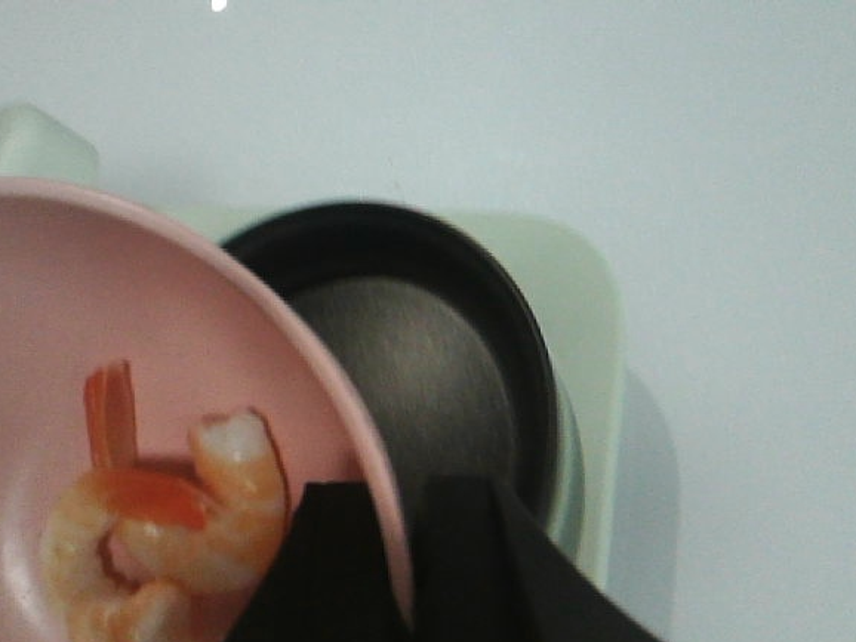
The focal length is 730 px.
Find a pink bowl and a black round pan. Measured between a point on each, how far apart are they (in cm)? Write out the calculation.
Pink bowl: pixel (52, 280), depth ≈ 13.7 cm
Black round pan: pixel (433, 332), depth ≈ 25.1 cm
Gap across the image ≈ 7.9 cm
Depth gap = 25.1 − 13.7 = 11.4 cm
Total distance = √(gap across the image² + depth gap²) = √(7.9² + 11.4²) = 13.9 cm
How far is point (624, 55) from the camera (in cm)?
33.6
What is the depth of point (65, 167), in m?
0.269
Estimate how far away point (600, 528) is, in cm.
21.6
